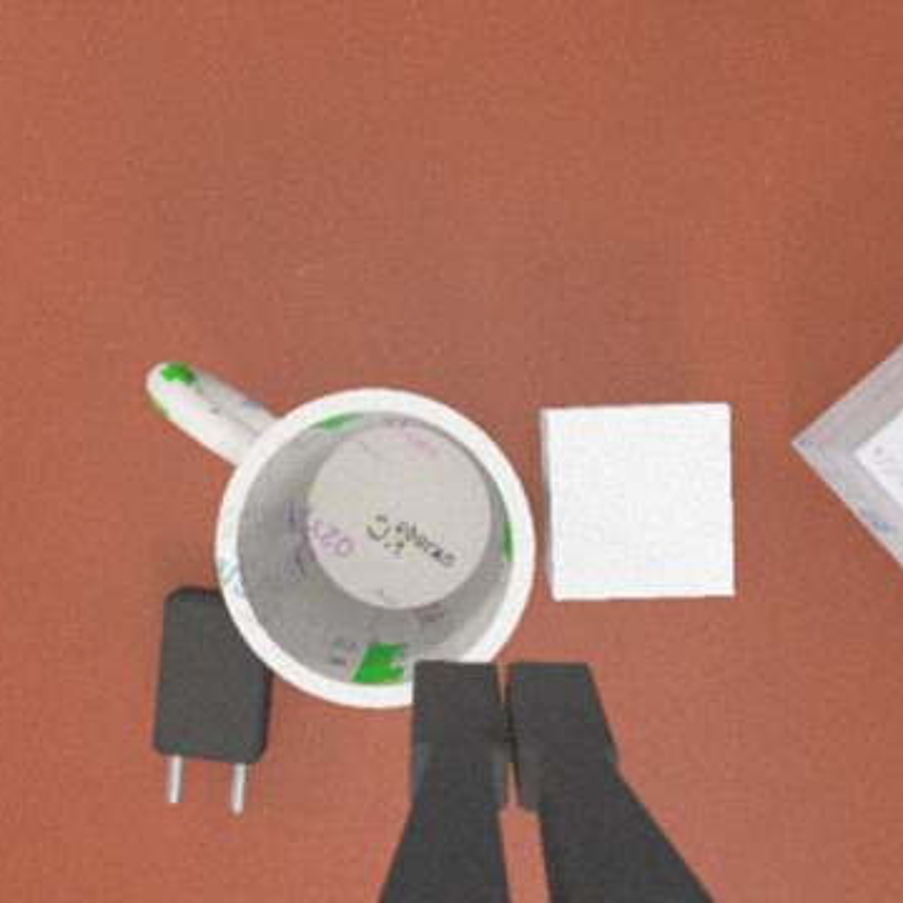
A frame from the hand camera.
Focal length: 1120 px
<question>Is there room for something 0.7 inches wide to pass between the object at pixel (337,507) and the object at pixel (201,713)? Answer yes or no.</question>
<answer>No</answer>
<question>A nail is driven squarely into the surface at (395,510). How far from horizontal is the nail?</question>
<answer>90 deg</answer>
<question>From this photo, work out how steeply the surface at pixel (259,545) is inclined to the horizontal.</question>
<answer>87 deg</answer>
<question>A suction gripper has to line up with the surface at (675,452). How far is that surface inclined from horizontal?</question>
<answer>0 deg</answer>
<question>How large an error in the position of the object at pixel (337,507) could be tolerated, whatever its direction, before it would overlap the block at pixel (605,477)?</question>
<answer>0.3 inches</answer>
